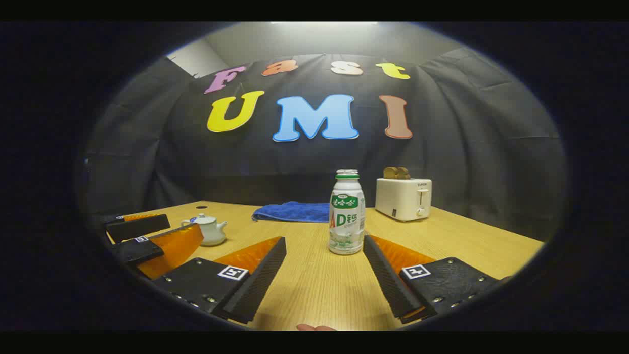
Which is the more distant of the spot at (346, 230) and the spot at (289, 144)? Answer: The spot at (289, 144)
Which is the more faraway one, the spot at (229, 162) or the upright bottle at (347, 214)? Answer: The spot at (229, 162)
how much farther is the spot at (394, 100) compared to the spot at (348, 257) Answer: Roughly 360 millimetres
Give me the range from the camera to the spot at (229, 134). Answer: Roughly 684 millimetres
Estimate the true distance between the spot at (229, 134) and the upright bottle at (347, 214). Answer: Roughly 744 millimetres
